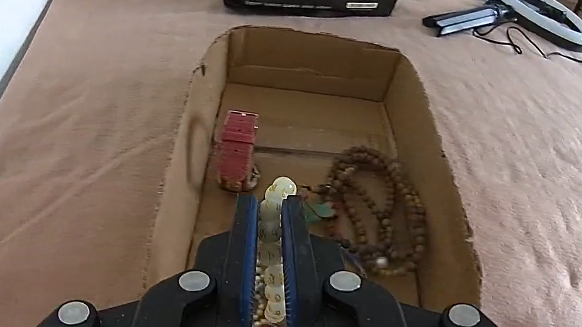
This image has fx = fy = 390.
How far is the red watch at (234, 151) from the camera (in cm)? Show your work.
Physical size ≈ 2.4 cm
Opposite edges: (214, 150), (253, 152)
Apparent size = √((253 − 214)² + (152 − 150)²) = 39 px
Depth = focal length × physical size ÷ apparent size = 390 × 2.4 ÷ 39 = 24.0 cm
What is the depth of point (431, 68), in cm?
42.7
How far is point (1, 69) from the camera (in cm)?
34.0
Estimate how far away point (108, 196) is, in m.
0.256
